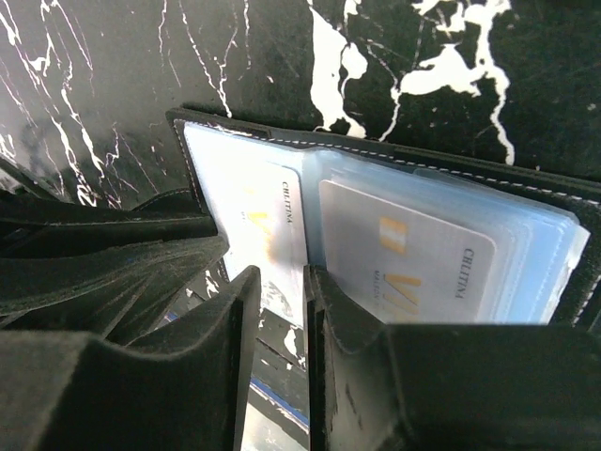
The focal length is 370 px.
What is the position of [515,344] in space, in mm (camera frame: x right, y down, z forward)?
(20, 11, 34)

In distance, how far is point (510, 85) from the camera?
0.081 meters

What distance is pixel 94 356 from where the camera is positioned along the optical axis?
0.032 meters

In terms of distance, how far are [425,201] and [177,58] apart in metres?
0.106

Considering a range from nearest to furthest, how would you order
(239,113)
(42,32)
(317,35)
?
(317,35), (239,113), (42,32)

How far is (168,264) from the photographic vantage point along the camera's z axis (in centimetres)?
15.4

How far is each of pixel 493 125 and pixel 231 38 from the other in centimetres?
8.3

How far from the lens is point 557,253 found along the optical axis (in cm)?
8.6

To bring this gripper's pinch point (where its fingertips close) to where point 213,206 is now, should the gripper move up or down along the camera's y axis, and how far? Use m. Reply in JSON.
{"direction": "up", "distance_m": 0.027}

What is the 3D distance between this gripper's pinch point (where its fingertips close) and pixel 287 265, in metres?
0.009

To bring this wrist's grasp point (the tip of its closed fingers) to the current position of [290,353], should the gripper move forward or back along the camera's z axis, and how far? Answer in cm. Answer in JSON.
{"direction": "forward", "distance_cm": 7.6}

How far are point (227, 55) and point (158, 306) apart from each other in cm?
11.0

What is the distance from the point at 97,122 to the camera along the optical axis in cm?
20.4

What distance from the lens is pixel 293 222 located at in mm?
140

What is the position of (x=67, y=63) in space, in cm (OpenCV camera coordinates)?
(-12.0, -8.5, 18.7)

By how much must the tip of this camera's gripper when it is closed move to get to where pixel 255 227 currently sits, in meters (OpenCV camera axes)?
(-0.011, -0.017, 0.007)

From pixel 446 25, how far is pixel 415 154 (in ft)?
0.103

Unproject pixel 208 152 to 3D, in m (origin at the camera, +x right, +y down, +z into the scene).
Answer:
(-0.037, -0.031, 0.149)

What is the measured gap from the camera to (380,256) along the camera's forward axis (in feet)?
0.380

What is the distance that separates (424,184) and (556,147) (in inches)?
1.18

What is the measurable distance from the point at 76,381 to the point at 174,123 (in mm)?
147

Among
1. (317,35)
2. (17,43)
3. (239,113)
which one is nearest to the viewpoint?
(317,35)

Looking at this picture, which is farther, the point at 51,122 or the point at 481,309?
the point at 51,122

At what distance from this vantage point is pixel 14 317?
105 mm

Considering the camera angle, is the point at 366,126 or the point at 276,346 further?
the point at 276,346

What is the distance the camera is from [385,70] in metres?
0.095
